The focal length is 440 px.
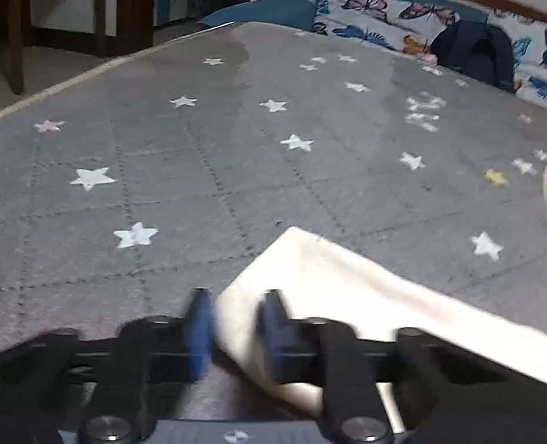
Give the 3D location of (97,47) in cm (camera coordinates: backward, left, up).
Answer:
(-246.1, 111.6, 111.1)

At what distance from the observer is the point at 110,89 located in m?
0.37

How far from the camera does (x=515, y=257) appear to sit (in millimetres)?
245

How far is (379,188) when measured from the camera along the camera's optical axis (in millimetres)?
287

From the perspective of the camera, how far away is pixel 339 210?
25.8cm

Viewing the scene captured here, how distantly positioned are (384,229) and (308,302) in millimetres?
92

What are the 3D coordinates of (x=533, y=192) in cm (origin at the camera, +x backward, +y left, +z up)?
(-32.1, -22.1, 2.1)

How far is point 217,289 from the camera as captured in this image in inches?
7.66

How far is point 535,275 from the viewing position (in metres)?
0.23

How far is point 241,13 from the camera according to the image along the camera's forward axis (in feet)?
4.35

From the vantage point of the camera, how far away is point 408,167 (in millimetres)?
319

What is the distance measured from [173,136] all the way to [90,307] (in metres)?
0.17

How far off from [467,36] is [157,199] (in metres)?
1.41

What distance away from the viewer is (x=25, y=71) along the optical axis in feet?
7.25

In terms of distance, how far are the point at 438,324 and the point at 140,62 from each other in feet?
1.32

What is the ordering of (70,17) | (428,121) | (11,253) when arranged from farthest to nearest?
1. (70,17)
2. (428,121)
3. (11,253)

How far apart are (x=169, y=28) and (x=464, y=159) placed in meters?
3.17

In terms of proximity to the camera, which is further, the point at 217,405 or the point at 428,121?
the point at 428,121

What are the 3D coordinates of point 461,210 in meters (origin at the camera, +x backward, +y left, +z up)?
(-0.280, -0.130, 0.006)

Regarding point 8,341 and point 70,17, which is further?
point 70,17

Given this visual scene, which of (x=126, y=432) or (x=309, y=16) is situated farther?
(x=309, y=16)

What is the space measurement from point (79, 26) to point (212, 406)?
114.49 inches

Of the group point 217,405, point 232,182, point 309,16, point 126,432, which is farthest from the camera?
point 309,16
